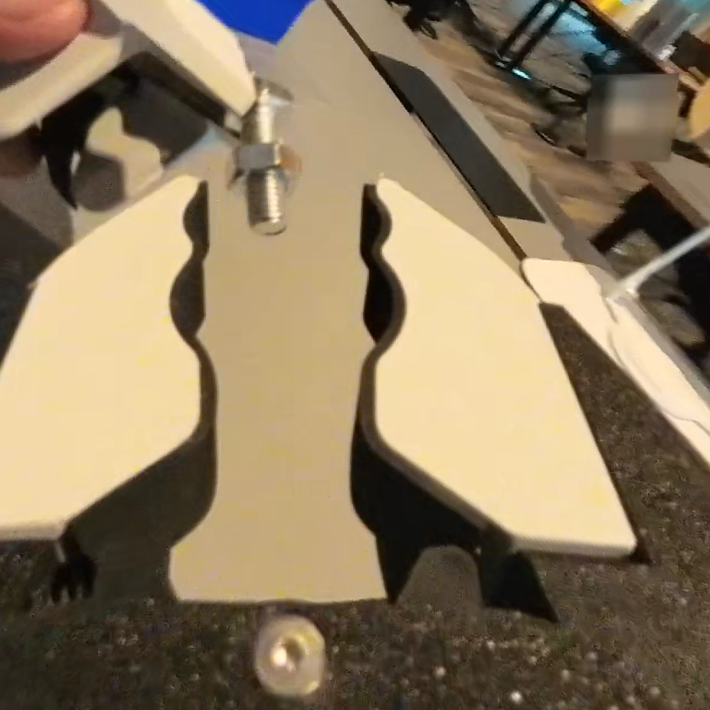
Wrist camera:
- Estimate the camera's range to the point at x=612, y=242. In inches, please. Format: JSON
- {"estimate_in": 82.0}
- What's the range from the camera to the point at x=398, y=51 in inches? Format: JSON
- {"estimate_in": 27.8}
- What's the straight distance from the point at x=170, y=44 over to the point at x=612, y=242 in inches? Format: JSON
- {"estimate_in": 85.2}
- distance from camera to the point at x=170, y=44 in inches? Format: JSON
- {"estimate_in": 5.0}
- how far away is the point at x=7, y=438 from the point at x=584, y=371
In inches, please. Format: JSON
- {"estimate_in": 2.8}
- Need depth of the point at x=168, y=40 from the camera. In inches, please. Format: JSON
- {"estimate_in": 5.0}
